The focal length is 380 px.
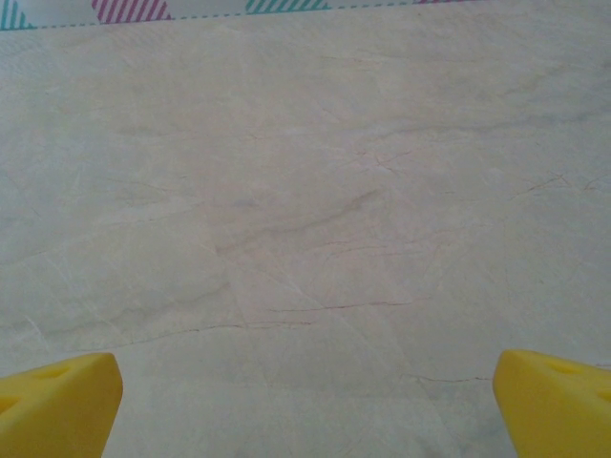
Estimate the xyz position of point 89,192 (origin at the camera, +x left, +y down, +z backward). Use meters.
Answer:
(0.135, -0.024, -0.237)

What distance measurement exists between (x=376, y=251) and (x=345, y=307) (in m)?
0.035

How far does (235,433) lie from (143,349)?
2.26 inches

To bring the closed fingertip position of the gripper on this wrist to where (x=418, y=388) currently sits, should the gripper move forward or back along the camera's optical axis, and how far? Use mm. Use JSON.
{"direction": "forward", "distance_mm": 55}

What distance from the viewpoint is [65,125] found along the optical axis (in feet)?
0.942

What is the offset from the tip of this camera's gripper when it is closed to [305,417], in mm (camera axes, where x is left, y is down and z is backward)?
(0, 38, -52)

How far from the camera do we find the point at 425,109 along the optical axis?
257 mm

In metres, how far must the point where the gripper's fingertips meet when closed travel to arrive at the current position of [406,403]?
0.072

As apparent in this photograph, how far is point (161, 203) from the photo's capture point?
22.4 cm

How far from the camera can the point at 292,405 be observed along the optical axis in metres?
0.148

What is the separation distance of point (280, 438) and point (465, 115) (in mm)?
222

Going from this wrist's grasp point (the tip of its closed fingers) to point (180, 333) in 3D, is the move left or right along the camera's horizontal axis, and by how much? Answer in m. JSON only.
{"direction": "left", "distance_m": 0.057}

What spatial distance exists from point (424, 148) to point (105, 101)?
25.2cm

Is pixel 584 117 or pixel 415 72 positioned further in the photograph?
pixel 415 72

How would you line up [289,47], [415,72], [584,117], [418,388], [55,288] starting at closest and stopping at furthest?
[418,388], [55,288], [584,117], [415,72], [289,47]

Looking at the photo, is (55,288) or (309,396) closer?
(309,396)

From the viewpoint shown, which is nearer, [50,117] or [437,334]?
[437,334]

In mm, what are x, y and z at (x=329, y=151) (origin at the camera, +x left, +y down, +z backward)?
(-18, -50, -239)

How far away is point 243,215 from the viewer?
0.212 metres

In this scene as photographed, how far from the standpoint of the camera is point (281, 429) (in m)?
0.143

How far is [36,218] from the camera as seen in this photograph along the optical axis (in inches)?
8.94

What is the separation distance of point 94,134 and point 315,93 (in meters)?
0.168

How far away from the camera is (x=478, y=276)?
17.5 centimetres

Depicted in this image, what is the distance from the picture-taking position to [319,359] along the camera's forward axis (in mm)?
158

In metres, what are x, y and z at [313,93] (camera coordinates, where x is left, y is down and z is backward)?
(-0.009, -0.103, -0.281)

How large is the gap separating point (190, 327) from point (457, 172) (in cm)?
16.8

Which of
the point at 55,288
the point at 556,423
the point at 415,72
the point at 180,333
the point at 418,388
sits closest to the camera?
the point at 556,423
